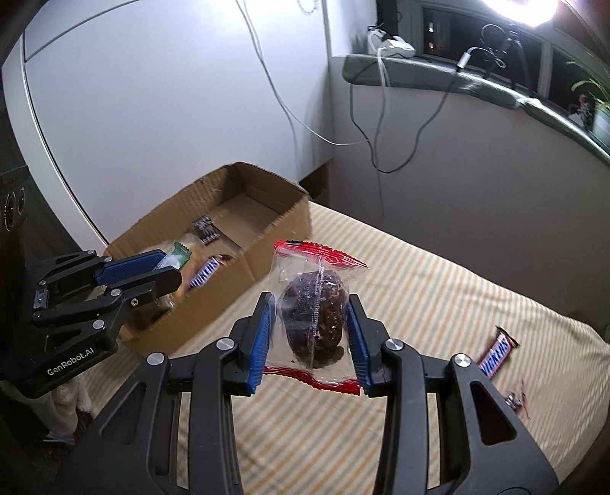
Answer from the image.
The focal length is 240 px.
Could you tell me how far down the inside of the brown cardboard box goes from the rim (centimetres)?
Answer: about 5.8 cm
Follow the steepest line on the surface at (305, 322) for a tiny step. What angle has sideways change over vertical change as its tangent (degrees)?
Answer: about 67°
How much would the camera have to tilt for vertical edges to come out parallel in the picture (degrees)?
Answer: about 49°
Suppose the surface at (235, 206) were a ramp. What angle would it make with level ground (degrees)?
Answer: about 4°
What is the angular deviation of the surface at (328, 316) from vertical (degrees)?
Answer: about 54°
